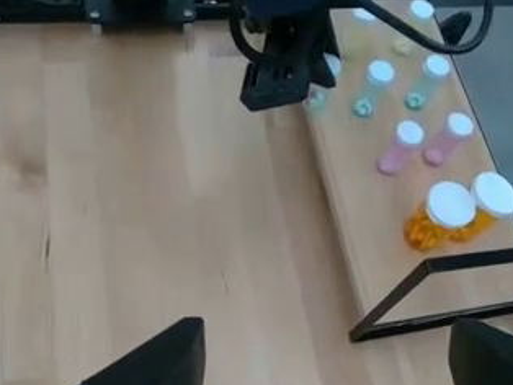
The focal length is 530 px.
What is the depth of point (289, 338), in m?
0.516
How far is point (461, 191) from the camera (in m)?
0.482
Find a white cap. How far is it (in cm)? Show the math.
Location: (495, 196)
Edges: (476, 177), (512, 212)
Span in pixels = √((512 - 476)² + (212 - 177)²) = 50 px
Physical span ≈ 4.5 cm
Distance from the camera = focal length · physical span / span in pixels = 530 · 4.5 / 50 = 47.7 cm
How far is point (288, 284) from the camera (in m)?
0.537
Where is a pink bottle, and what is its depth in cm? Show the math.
Location: (459, 126)
Edges: (425, 160), (467, 117)
Span in pixels = √((467 - 425)² + (160 - 117)²) = 60 px
Physical span ≈ 6.3 cm
Distance from the camera = focal length · physical span / span in pixels = 530 · 6.3 / 60 = 55.6 cm
